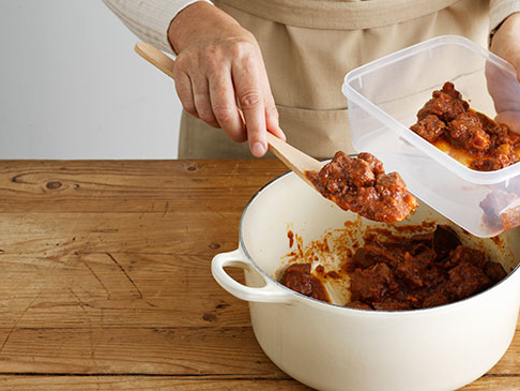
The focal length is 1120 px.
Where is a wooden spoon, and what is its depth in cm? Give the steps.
Location: (274, 143)
Opposite edges: (137, 44), (319, 170)
Span in pixels = √((319 − 137)² + (170 − 44)²) = 221 px
Physical span ≈ 18.3 cm
Depth = focal length × physical span / span in pixels = 1120 × 18.3 / 221 = 92.7 cm
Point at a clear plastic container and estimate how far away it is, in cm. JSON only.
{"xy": [444, 175], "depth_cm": 85.6}
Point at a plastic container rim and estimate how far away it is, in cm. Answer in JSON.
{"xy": [446, 158], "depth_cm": 83.4}
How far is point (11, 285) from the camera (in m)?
0.967
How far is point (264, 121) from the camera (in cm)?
92.2
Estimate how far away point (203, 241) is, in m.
1.027
